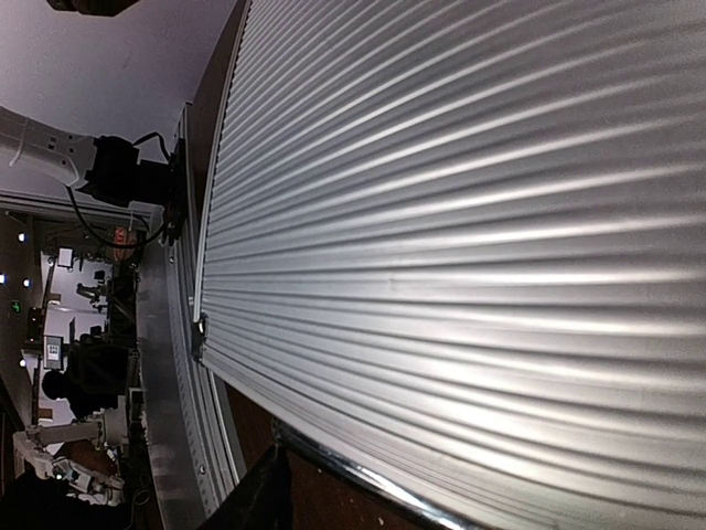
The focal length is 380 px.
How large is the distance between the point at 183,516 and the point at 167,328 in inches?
10.76

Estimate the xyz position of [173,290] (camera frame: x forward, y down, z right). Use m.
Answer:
(0.452, 0.037, -0.243)

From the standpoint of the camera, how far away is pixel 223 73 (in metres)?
0.413

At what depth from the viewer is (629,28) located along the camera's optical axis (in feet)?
0.191

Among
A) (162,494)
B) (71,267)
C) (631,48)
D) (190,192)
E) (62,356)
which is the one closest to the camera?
(631,48)

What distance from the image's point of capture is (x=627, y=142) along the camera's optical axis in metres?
0.061

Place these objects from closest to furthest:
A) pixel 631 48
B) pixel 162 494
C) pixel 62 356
pixel 631 48, pixel 162 494, pixel 62 356

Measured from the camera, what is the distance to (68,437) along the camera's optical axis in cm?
77.2

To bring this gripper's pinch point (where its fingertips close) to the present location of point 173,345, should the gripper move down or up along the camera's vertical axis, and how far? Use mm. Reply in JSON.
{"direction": "down", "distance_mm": 50}

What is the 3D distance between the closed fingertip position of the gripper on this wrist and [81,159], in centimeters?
49.1

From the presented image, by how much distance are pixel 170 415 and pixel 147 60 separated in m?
0.582

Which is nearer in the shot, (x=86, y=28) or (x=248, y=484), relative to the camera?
(x=248, y=484)

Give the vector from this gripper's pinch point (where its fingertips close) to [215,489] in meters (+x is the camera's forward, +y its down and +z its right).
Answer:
(0.188, 0.151, -0.131)

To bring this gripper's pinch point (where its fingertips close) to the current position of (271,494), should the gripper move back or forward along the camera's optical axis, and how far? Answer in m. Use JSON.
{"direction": "back", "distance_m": 0.019}

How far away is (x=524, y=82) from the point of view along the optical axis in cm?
8.2

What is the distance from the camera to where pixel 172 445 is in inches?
17.04

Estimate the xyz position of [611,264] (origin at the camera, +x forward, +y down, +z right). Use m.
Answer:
(0.063, 0.000, 0.050)

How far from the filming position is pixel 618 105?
0.062 m

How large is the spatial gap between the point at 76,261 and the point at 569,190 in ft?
14.350

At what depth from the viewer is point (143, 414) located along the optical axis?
67.8cm

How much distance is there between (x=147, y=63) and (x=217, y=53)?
175 millimetres

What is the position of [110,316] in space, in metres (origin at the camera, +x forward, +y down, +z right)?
(3.189, 0.540, -2.501)

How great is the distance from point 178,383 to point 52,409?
3165 mm

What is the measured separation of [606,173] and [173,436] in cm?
53.6

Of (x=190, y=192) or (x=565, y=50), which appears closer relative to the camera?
(x=565, y=50)

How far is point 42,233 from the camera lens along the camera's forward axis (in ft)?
9.765

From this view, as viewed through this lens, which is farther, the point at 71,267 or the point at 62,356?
the point at 71,267
